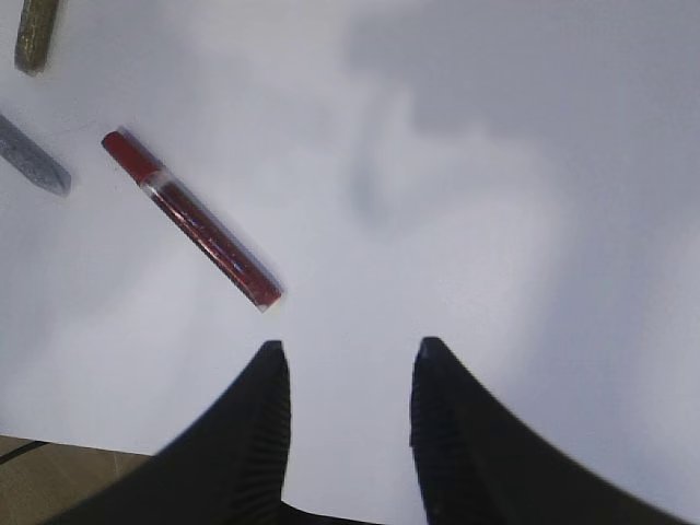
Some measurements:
approach-axis distance from the gripper tips to the silver pen @ (34, 159):
22.0 cm
required lateral move for the gold pen @ (36, 34):
Left
the red pen @ (191, 218) separation from fingertips:
19.8 cm
the gold pen @ (36, 34) depth value:
30.1 cm
L/R offset from the jaws to the silver pen @ (34, 159):
Left: 18.2 cm
